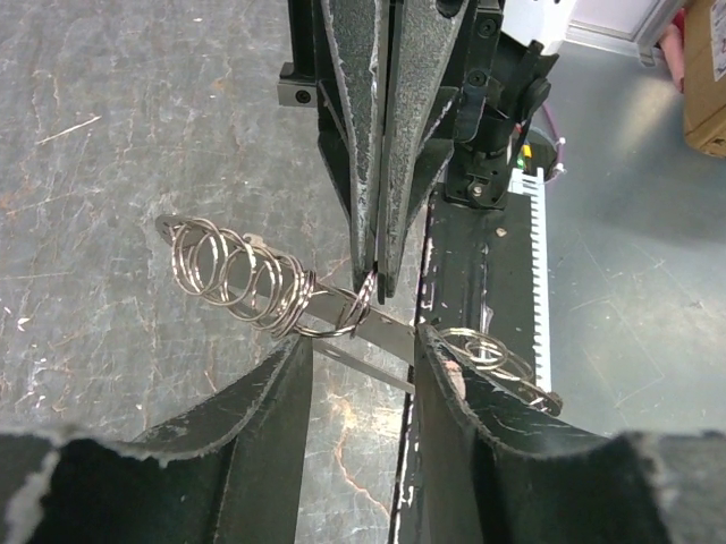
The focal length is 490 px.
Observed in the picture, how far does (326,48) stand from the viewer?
16.3cm

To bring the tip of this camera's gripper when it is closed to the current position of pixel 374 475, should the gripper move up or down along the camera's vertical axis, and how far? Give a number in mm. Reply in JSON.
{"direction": "down", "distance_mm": 143}

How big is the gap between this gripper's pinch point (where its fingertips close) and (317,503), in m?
0.28

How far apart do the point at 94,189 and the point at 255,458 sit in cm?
49.2

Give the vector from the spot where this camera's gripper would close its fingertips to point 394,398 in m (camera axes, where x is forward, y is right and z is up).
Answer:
(0.273, 0.028, -0.090)

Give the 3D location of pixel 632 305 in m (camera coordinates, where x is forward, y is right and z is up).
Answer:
(0.500, 0.278, -0.034)

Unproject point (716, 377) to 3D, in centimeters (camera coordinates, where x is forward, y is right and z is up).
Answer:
(47.1, 34.6, -10.4)

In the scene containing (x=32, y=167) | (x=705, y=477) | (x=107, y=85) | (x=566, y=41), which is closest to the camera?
(x=705, y=477)

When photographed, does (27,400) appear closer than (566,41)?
Yes

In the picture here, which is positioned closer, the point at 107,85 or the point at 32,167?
the point at 32,167

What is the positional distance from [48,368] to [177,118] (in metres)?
0.29

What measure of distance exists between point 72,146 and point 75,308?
0.620ft

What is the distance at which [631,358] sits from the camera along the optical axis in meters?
0.47

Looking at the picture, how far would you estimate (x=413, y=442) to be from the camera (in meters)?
0.41

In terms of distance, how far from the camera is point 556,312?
1.586ft

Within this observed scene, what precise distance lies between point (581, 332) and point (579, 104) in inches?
13.43

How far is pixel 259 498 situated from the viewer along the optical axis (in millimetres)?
76

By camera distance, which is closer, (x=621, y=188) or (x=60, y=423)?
(x=60, y=423)

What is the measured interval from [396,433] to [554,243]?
272mm

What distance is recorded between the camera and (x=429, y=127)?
0.502ft

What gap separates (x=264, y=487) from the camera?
80 millimetres

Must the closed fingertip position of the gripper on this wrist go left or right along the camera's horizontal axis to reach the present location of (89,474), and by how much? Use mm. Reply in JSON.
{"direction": "left", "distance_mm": 20}

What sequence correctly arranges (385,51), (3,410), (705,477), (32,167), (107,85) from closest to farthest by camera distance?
(705,477) < (385,51) < (3,410) < (32,167) < (107,85)

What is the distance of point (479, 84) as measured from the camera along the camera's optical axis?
174 millimetres

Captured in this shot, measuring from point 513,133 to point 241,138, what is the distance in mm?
318

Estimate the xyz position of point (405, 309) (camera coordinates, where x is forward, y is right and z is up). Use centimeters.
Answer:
(46.4, 4.1, -3.6)

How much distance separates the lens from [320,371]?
425mm
